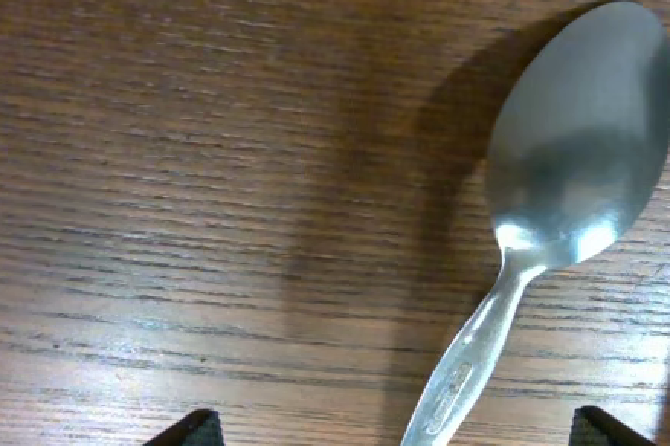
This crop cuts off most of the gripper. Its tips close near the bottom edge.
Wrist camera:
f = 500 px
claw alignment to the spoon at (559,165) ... 2.9 centimeters to the right, then 4.8 centimeters up
